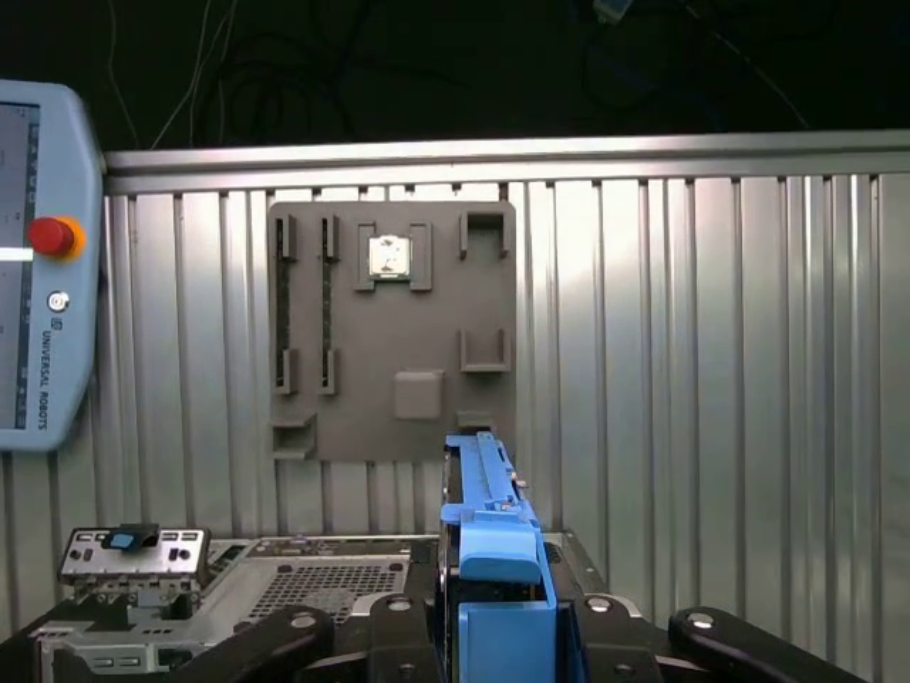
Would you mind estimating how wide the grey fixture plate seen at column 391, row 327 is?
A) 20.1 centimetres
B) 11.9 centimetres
A
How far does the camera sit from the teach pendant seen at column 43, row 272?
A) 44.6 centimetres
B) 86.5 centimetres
A
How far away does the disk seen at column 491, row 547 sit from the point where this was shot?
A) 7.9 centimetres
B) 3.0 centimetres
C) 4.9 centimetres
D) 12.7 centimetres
D
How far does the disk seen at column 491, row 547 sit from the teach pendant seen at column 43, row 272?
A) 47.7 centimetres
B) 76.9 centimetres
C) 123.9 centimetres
A
